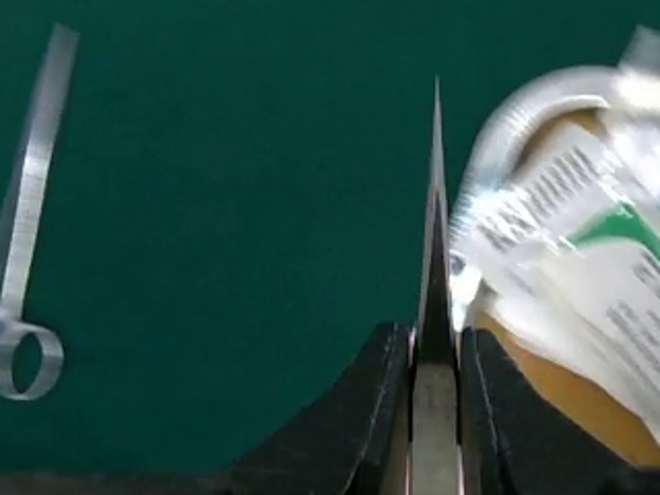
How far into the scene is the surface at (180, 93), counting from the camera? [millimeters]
340 mm
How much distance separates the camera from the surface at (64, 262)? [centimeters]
35.1 cm
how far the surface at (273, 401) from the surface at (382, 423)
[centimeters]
21.0 cm
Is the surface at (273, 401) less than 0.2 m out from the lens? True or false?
False
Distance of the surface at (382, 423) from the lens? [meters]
0.098 m
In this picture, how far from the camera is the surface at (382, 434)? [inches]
3.8 in
